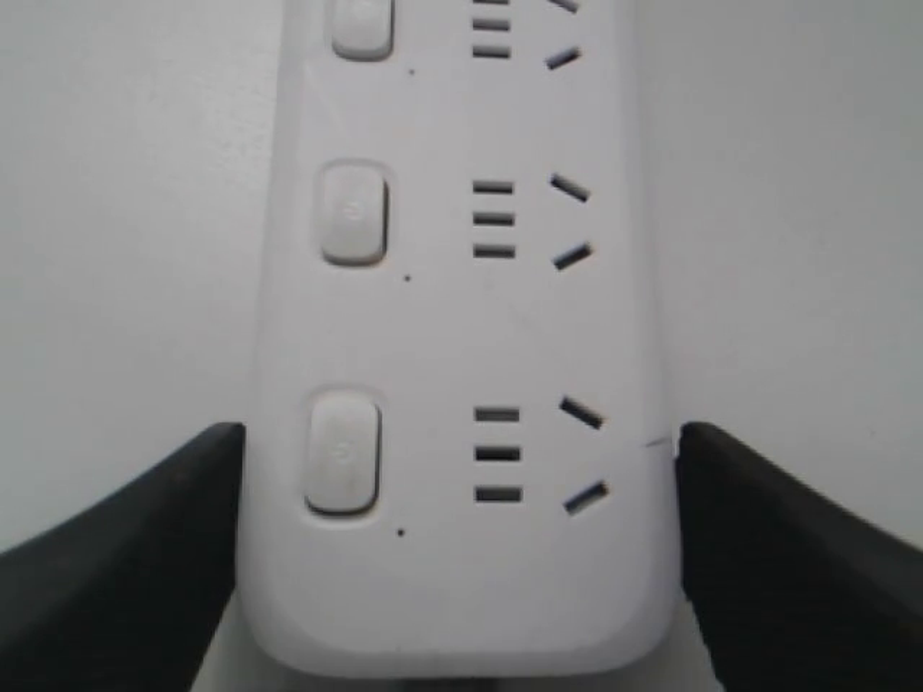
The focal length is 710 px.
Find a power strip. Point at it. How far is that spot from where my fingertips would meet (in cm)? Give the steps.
Where the fingertips would meet: at (468, 503), depth ≈ 12.0 cm
Power strip: at (462, 362), depth ≈ 11.8 cm
Ahead = object depth - fingertip depth = 11.8 - 12.0 = -0.2 cm
Right of the fingertips ≈ -0.1 cm
Down from the fingertips ≈ -2.4 cm
Total distance = √(ahead² + right² + down²) = √((-0.2)² + (-0.1)² + (-2.4)²) = 2.4 cm
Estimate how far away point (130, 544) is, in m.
0.08
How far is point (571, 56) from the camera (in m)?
0.14
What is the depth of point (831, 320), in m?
0.15
